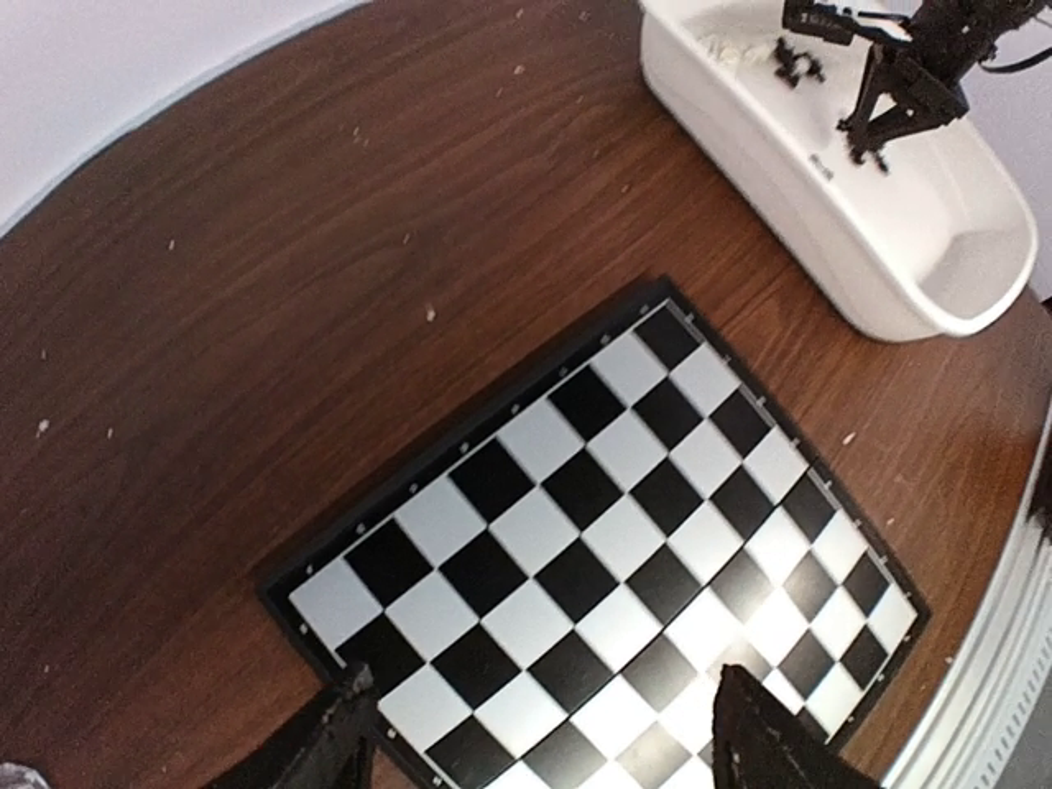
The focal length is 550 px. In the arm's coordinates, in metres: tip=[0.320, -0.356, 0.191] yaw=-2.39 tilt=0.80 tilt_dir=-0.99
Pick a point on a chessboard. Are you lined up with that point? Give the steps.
Chessboard: pixel (630, 530)
Spot straight below the gripper: (488, 644)
Error right in the picture ~ 0.068 m
Error up in the picture ~ 0.055 m
Picture right, in the arm's axes = (cos(yaw), sin(yaw)) = (cos(-2.39), sin(-2.39)) = (-0.731, -0.683)
Picture up, in the arm's axes = (-sin(yaw), cos(yaw)) = (0.683, -0.731)
Move = error right * picture right + error up * picture up = 0.068 * (-0.731, -0.683) + 0.055 * (0.683, -0.731) = (-0.012, -0.087) m
Target = tip + move = (0.320, -0.356) + (-0.012, -0.087) = (0.308, -0.443) m
Length of the move = sqrt((-0.012)**2 + (-0.087)**2) = 0.088 m
Lined up (within 0.02 m)? 0.088 >= 0.02, so no
